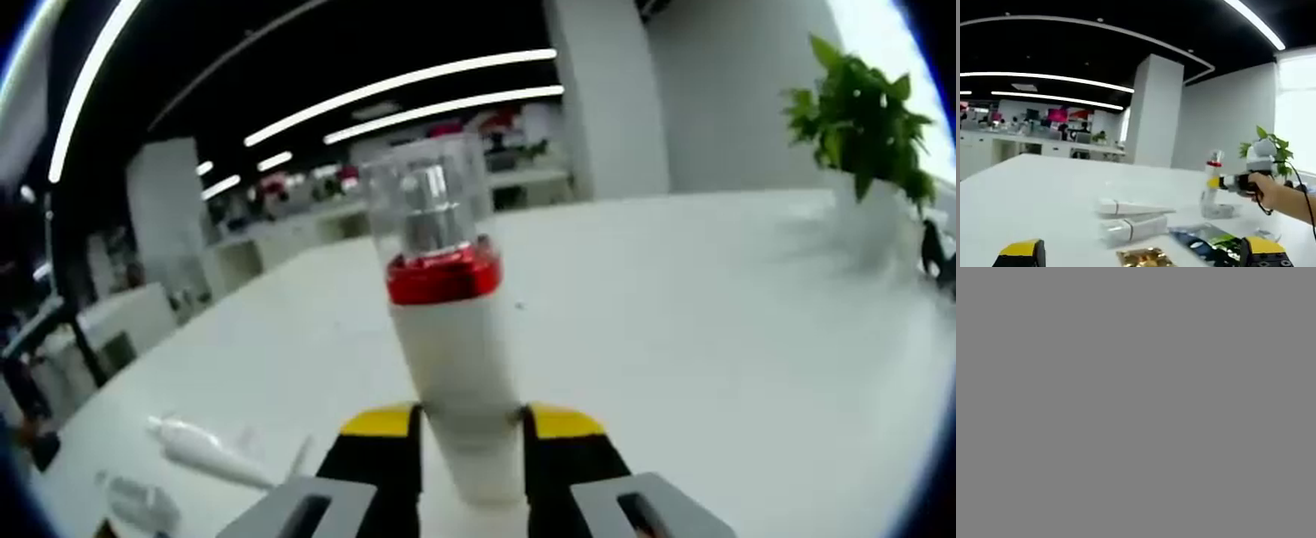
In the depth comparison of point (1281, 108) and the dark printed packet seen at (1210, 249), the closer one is the dark printed packet seen at (1210, 249).
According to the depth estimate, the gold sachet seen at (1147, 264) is 0.173 meters from the camera.
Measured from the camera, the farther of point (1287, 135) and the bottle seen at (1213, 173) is point (1287, 135).
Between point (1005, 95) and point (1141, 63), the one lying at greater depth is point (1005, 95).
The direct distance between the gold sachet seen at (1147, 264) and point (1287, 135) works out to 2.493 meters.
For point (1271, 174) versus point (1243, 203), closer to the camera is point (1271, 174).
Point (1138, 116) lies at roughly 3.174 meters from the camera.
